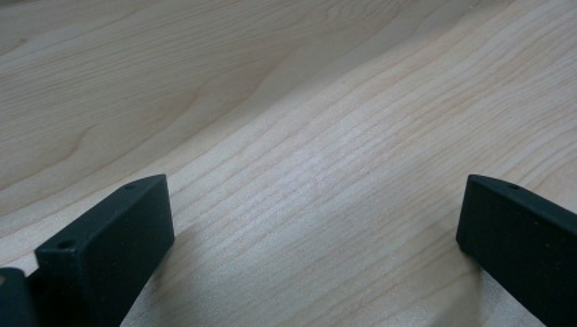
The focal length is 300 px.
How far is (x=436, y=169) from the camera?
14.5 cm

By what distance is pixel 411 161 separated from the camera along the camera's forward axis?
148 mm

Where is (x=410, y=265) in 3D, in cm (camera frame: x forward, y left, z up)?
(11.6, -4.9, -4.0)

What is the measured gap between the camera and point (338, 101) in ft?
0.570

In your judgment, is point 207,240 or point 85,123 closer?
point 207,240

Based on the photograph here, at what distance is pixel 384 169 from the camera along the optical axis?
144 millimetres

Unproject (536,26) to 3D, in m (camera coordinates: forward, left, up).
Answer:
(0.233, -0.199, 0.109)

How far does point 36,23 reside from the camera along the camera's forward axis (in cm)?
22.1

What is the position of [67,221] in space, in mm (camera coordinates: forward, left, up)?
(123, 93, -25)

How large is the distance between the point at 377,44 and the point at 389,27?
0.028 metres

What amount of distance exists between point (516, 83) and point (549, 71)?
0.032 metres

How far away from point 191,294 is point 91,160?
8.7 centimetres

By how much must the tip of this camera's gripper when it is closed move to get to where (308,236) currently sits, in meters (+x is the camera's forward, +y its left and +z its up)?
(0.010, 0.002, -0.024)

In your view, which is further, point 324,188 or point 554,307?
point 324,188

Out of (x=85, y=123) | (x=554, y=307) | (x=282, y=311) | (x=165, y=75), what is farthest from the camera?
(x=165, y=75)

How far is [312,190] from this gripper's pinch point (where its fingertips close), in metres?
0.024

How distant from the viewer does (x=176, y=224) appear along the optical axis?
0.124 m

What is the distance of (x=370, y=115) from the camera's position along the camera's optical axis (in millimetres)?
167

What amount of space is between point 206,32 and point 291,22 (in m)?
0.066

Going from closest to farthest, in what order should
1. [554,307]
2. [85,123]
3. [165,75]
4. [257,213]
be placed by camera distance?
1. [554,307]
2. [257,213]
3. [85,123]
4. [165,75]

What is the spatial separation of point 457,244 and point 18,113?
0.761 ft

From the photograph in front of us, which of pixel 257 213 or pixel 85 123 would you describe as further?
pixel 85 123

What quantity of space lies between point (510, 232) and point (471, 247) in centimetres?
2.6

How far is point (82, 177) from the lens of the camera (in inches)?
5.40

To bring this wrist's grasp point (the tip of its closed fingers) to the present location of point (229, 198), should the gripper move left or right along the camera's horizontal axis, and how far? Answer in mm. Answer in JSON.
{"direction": "left", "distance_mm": 37}

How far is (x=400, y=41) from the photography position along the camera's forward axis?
0.709 feet

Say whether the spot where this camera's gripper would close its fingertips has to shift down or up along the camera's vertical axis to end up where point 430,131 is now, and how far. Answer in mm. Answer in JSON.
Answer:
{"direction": "up", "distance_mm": 24}
